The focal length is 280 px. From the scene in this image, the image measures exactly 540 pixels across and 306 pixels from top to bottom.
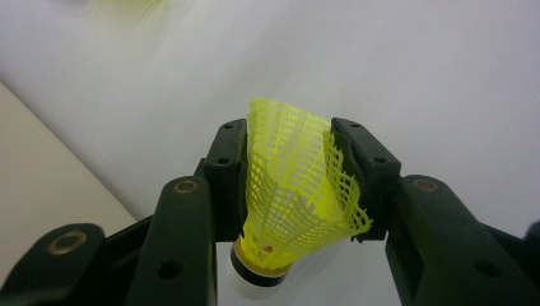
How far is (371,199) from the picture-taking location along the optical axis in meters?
0.081

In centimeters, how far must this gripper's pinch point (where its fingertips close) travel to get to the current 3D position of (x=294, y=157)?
0.8

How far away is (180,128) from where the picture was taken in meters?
0.172

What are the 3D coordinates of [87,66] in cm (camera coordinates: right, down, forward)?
(-11.9, -5.6, 17.9)

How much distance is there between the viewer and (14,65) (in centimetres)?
18.4

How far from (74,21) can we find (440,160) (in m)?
0.243

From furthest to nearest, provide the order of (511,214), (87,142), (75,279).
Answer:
(87,142) > (511,214) > (75,279)

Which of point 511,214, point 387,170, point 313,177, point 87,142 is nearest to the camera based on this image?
point 387,170

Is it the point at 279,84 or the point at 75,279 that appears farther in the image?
the point at 279,84

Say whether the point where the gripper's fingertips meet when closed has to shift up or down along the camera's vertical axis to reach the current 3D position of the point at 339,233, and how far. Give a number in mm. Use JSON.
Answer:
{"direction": "down", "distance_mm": 24}

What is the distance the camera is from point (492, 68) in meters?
0.152

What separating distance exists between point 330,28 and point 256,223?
12.4cm

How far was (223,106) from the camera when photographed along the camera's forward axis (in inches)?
6.64

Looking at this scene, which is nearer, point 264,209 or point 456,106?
point 264,209

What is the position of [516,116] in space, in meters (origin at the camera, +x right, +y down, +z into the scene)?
(0.136, -0.020, 0.151)

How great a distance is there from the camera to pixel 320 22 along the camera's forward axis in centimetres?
16.2

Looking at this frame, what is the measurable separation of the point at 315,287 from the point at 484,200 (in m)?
0.108

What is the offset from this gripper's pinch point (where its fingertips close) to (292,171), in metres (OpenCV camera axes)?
(0.000, 0.006, 0.007)

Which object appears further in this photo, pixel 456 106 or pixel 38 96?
pixel 38 96

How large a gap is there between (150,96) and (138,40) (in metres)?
0.037

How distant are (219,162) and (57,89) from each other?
16.5cm

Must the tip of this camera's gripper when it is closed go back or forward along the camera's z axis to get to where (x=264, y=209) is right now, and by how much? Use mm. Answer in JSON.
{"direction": "back", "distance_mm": 18}

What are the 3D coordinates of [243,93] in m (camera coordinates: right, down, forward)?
(-0.016, -0.036, 0.167)

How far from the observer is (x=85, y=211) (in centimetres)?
16.6

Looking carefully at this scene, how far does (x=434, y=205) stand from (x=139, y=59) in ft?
0.587

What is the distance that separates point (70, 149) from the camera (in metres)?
0.180

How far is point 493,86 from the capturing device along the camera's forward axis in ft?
0.499
